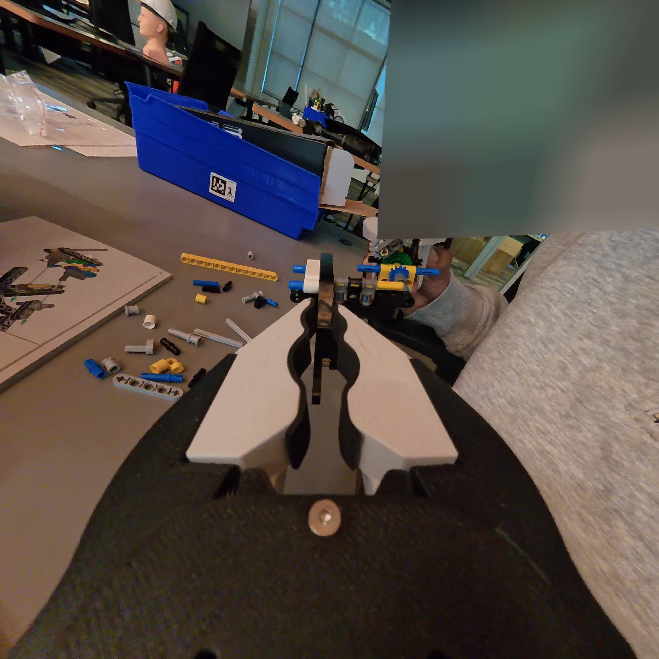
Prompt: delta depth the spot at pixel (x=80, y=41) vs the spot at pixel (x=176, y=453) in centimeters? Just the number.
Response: 153.6

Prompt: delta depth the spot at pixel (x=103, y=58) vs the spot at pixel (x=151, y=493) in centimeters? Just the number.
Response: 168.6

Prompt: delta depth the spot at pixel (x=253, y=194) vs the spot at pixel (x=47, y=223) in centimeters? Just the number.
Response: 17.4

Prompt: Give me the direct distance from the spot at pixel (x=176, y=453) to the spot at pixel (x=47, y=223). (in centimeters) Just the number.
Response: 30.7

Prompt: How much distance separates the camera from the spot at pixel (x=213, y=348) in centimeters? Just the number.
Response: 21.7

